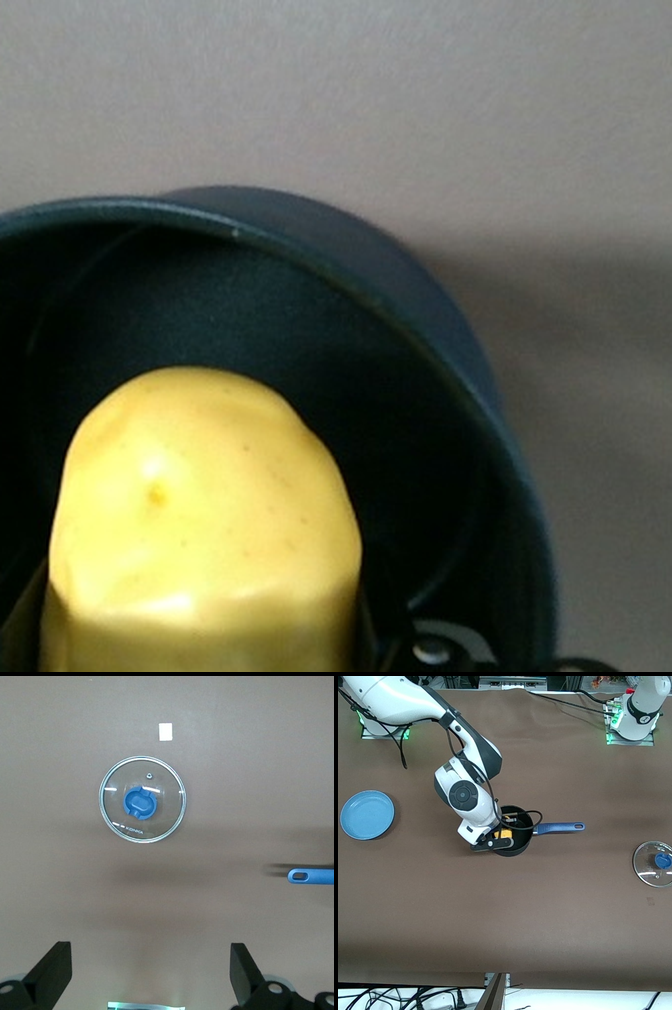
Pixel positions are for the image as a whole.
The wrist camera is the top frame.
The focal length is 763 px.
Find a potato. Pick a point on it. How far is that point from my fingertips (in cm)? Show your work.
Where the fingertips would meet: pixel (208, 578), depth ≈ 16.4 cm
Potato: pixel (199, 564), depth ≈ 13.1 cm
Ahead = object depth − fingertip depth = 13.1 − 16.4 = -3.3 cm
Right of the fingertips ≈ 0.1 cm
Down from the fingertips ≈ -1.4 cm
Total distance = √(ahead² + right² + down²) = √((-3.3)² + 0.1² + (-1.4)²) = 3.6 cm
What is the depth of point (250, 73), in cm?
21.7
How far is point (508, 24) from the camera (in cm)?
19.6
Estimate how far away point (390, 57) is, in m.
0.206
